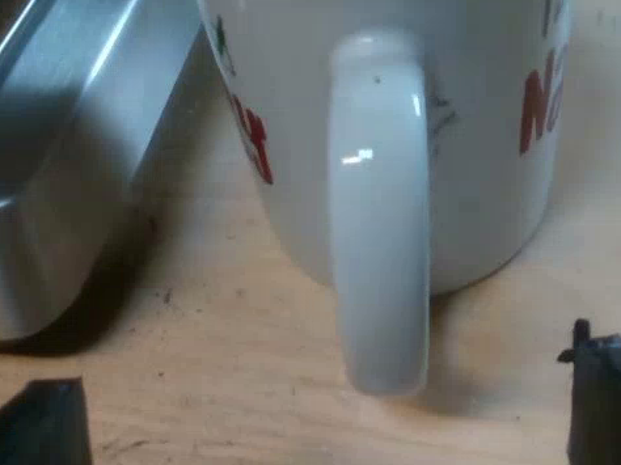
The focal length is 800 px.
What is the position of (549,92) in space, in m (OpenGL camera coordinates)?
(0.051, 0.030, -0.172)

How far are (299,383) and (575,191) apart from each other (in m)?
0.09

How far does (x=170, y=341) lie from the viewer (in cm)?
20.7

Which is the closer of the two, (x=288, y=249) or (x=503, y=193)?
(x=503, y=193)

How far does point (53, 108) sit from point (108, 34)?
0.03m

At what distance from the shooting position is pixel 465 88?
15.2 cm

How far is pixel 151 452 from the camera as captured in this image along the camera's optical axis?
188 mm

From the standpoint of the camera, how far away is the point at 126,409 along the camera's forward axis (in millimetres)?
196

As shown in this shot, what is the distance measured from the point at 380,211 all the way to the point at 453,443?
75 mm

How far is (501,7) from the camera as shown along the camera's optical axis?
5.62 inches

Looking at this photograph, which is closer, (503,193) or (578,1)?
(503,193)

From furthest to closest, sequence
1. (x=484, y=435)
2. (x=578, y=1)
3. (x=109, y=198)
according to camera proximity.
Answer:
(x=578, y=1)
(x=109, y=198)
(x=484, y=435)

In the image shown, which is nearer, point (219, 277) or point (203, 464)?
point (203, 464)

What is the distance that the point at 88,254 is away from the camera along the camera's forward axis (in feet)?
0.66

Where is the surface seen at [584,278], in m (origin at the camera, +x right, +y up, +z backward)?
(0.069, -0.012, -0.202)

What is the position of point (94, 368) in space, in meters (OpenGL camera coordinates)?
(-0.055, -0.035, -0.205)

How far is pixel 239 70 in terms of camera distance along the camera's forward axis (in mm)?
164

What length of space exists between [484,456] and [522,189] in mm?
62

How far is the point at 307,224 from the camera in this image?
19.3cm

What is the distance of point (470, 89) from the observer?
153mm

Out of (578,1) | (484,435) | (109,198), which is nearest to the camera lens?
(484,435)

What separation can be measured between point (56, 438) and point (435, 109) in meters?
0.09

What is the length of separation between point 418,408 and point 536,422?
1.04 inches
